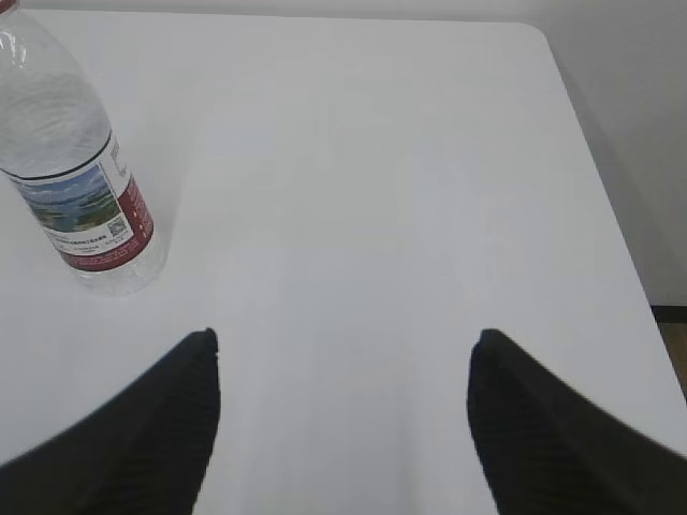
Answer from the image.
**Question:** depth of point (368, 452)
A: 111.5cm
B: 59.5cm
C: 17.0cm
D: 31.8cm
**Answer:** D: 31.8cm

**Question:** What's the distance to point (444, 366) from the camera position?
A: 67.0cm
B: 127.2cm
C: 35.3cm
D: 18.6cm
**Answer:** C: 35.3cm

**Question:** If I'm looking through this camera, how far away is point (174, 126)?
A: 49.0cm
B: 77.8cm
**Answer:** A: 49.0cm

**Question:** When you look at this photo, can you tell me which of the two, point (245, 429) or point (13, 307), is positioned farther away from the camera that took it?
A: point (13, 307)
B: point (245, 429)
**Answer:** A: point (13, 307)

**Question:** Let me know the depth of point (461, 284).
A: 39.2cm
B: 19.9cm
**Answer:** A: 39.2cm

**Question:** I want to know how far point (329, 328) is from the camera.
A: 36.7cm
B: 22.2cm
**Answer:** A: 36.7cm

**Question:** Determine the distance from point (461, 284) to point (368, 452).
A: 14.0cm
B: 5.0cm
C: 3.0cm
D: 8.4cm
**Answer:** A: 14.0cm

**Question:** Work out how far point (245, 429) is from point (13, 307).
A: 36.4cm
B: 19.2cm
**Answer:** B: 19.2cm

